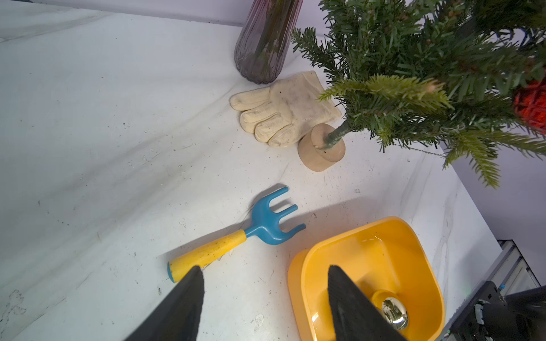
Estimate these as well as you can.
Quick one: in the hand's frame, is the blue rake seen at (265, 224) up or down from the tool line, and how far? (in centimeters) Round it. It's 11 centimeters down in the gripper's frame.
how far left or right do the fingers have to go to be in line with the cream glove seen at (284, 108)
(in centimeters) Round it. Right: 3 centimeters.
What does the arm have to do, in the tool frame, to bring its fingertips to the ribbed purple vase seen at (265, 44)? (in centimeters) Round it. Left: 1 centimeter, up: 12 centimeters, forward: 34 centimeters.
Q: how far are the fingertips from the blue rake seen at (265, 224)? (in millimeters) Around 196 millimeters.
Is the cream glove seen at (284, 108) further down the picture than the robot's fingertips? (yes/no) No.
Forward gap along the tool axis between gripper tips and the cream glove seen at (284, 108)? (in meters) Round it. Around 0.34 meters.
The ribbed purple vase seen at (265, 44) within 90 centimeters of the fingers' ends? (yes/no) Yes.
